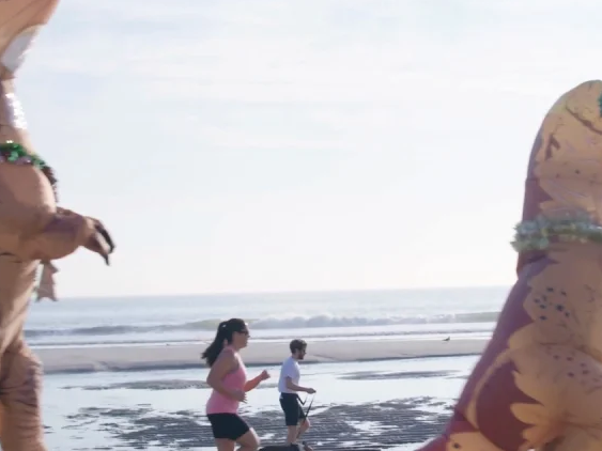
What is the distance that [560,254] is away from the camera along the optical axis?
17.1 feet

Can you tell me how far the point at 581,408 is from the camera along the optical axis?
4.97 metres

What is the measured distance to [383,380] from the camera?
1865 cm

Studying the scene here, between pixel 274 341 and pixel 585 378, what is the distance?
2995 cm

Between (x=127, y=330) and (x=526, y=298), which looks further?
(x=127, y=330)

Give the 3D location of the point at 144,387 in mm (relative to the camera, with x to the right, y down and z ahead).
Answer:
(-2371, 2466, 18473)

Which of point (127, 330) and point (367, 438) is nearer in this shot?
point (367, 438)

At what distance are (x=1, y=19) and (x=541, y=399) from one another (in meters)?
2.64

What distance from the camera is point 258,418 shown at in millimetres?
13340

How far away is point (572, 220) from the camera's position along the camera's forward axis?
527 centimetres

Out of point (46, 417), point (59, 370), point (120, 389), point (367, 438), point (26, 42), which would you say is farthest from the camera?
point (59, 370)

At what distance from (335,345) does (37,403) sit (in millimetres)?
25565

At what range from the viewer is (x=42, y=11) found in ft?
15.9

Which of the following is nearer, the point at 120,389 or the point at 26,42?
the point at 26,42

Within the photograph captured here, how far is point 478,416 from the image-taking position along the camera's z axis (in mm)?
5020

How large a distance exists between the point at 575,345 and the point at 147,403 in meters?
11.0

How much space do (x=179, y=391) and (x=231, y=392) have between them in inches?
354

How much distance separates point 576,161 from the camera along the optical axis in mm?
5445

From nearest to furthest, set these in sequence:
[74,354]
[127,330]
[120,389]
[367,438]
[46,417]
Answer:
[367,438]
[46,417]
[120,389]
[74,354]
[127,330]

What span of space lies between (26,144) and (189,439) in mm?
7078

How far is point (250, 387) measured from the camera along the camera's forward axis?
30.4 feet

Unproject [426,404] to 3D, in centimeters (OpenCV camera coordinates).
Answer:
(149, 214, 1437)

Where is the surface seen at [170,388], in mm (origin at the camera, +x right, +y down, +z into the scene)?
(-1939, 2429, 18066)
